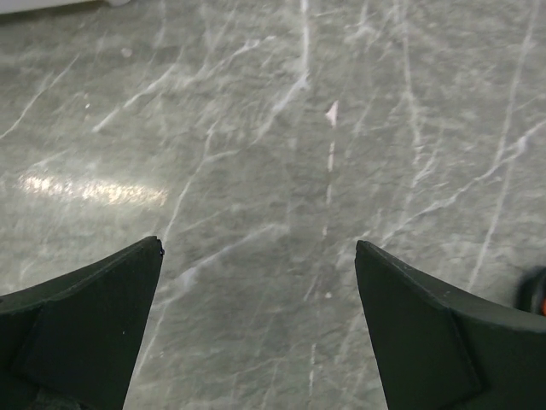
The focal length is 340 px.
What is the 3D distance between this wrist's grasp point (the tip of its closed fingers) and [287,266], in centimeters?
13.9

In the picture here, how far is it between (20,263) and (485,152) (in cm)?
43.3

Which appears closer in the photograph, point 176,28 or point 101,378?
point 101,378

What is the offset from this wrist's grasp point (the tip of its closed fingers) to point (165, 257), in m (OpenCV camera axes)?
(-0.076, 0.021, 0.107)

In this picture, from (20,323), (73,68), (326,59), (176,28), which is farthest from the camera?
(326,59)

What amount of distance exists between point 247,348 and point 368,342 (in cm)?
11.2

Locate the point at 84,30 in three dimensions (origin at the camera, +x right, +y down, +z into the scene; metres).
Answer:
(-0.140, -0.133, 0.248)

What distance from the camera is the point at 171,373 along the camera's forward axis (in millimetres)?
253

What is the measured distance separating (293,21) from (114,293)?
11.08 inches

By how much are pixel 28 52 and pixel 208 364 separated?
0.266 metres

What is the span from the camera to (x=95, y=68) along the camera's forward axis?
24.9cm

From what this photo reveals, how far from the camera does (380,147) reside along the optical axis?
31.6 centimetres

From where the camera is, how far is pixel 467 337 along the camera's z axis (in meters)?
0.064

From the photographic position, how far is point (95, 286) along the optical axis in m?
0.093

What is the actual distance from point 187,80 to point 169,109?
0.028 metres

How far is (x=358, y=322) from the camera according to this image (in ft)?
0.984

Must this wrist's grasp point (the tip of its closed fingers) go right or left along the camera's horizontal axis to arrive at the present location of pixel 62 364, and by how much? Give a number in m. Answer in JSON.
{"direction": "left", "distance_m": 0.044}

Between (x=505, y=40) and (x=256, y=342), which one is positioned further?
(x=505, y=40)

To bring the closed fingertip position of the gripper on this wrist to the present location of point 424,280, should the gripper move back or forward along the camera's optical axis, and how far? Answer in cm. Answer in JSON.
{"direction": "back", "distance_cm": 5.3}

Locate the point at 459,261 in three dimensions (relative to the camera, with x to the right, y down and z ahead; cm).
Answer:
(19.0, 5.5, 33.6)

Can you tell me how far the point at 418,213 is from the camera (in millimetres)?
324

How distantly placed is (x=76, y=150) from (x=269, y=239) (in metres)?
0.161

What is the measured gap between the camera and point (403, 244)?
1.042 feet

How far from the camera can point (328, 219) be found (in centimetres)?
29.7

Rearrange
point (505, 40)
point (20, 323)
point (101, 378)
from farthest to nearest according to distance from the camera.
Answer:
1. point (505, 40)
2. point (101, 378)
3. point (20, 323)

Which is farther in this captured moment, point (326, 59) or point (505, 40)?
point (505, 40)

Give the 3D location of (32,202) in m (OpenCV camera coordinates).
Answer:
(-0.168, -0.003, 0.233)
